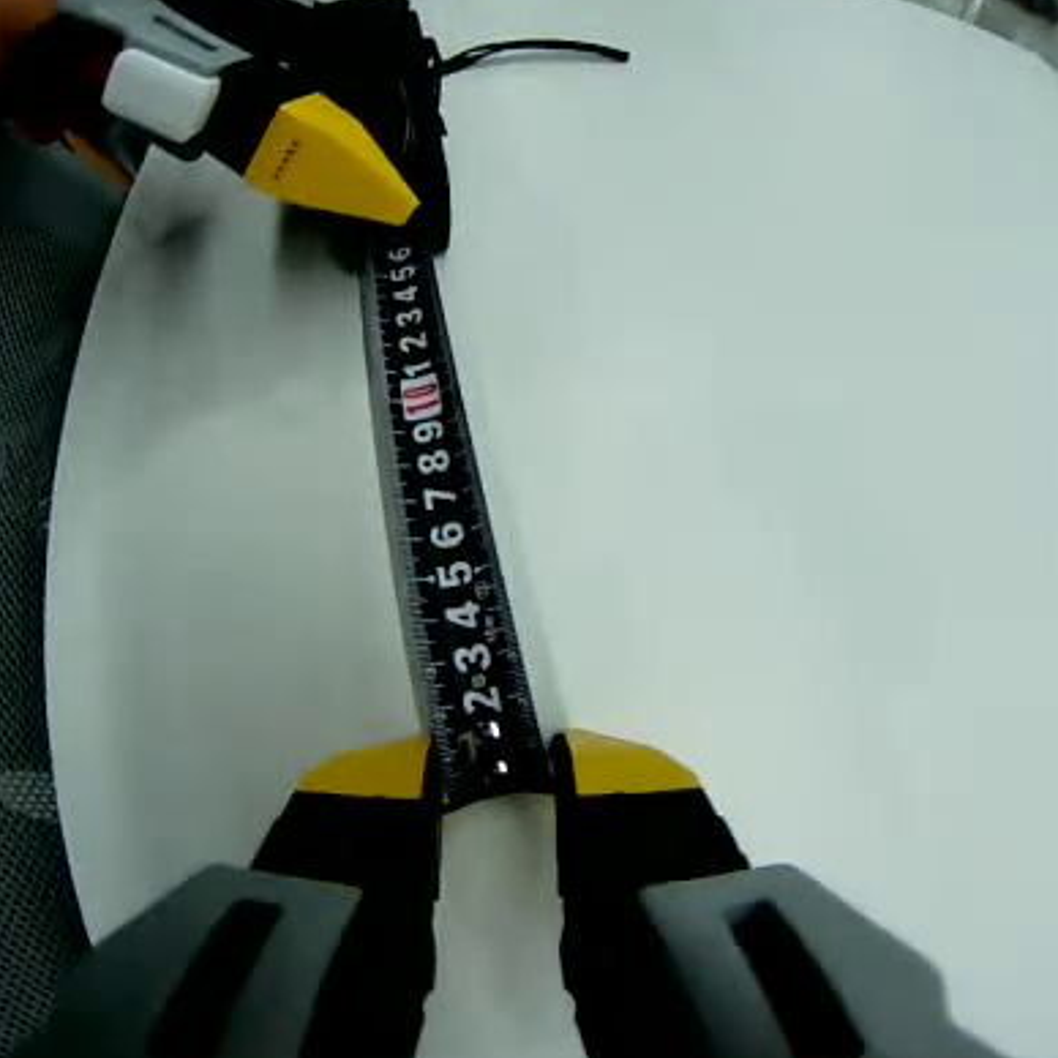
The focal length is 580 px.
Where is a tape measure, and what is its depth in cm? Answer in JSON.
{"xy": [467, 655], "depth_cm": 12.1}
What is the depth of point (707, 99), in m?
0.25
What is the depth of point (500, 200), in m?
0.21
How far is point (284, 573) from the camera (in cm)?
14.9
